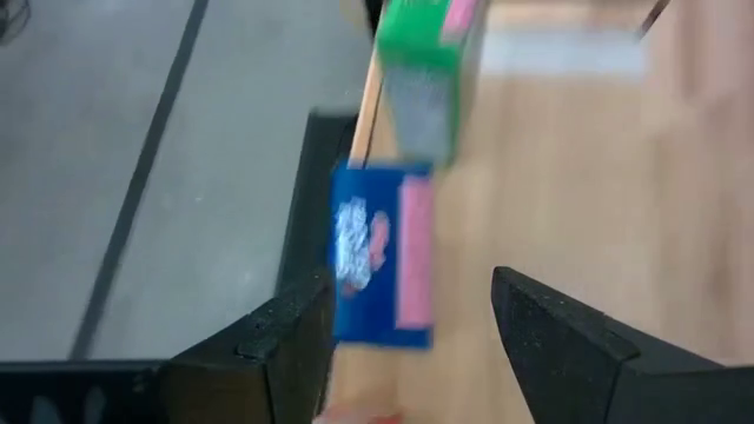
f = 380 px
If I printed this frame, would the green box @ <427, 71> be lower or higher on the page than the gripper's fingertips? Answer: Higher.
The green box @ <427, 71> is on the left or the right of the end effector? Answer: Right.
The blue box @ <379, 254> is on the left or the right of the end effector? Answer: Left.
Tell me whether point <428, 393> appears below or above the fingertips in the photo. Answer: Below.
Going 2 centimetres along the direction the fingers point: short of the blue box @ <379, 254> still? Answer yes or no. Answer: Yes.
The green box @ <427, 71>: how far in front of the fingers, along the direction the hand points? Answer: 3.9 inches.
